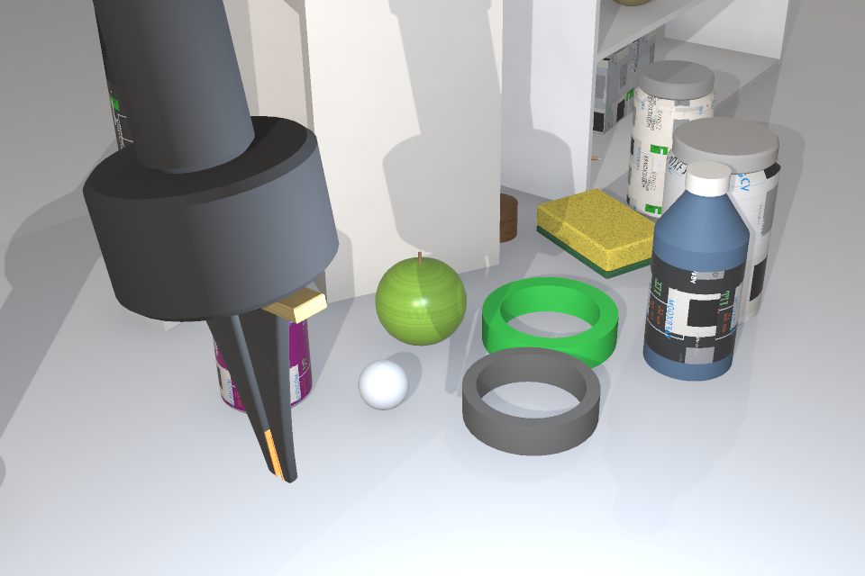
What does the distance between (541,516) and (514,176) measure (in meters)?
0.47

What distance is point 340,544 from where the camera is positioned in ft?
2.25

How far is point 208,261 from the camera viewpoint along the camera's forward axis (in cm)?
38.0

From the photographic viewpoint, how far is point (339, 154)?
0.87m

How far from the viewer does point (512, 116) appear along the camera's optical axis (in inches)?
42.30

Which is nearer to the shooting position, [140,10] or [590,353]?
[140,10]

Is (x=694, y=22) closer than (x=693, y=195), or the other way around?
(x=693, y=195)

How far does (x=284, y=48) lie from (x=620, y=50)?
1.145 feet

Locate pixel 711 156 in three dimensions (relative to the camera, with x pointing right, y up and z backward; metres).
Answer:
(0.199, 0.094, -0.814)

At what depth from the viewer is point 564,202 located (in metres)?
1.02

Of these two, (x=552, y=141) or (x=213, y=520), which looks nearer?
(x=213, y=520)

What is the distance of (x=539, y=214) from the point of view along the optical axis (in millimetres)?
1019

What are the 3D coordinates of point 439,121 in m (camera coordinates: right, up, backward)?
(0.005, 0.131, -0.892)

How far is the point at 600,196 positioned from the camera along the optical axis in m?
1.03

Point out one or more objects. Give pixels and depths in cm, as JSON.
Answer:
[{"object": "sponge", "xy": [598, 231], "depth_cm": 97.2}]

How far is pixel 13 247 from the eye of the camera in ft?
3.35

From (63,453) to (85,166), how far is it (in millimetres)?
484

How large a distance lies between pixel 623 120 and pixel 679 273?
484 mm
